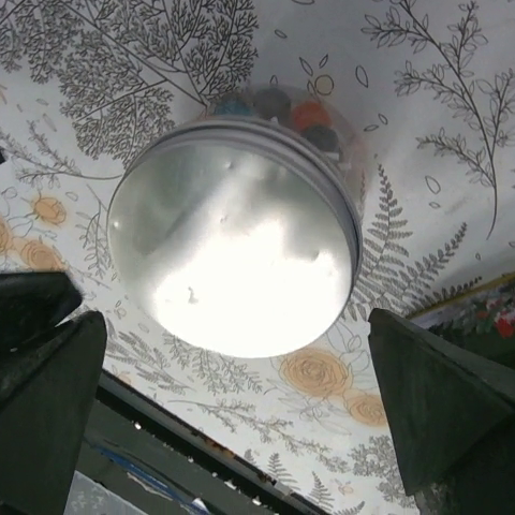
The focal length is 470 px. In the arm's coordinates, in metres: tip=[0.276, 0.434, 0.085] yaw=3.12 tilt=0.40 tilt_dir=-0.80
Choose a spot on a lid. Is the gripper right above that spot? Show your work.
Lid: at (235, 241)
Where the gripper would land: (240, 308)
Offset right in the image ≈ -0.003 m
Offset up in the image ≈ 0.025 m
Image right, in the arm's axes = (cos(yaw), sin(yaw)) = (cos(3.12), sin(3.12)) = (-1.000, 0.022)
Image up, in the arm's axes = (-sin(yaw), cos(yaw)) = (-0.022, -1.000)
Move = offset right × image right + offset up × image up = -0.003 × (-1.000, 0.022) + 0.025 × (-0.022, -1.000) = (0.002, -0.025) m
Target = tip + move = (0.276, 0.434) + (0.002, -0.025) = (0.278, 0.409) m
Distance to move = √(0.002² + (-0.025)²) = 0.025 m
Lined up (within 0.02 m)? 0.025 ≥ 0.02, so no
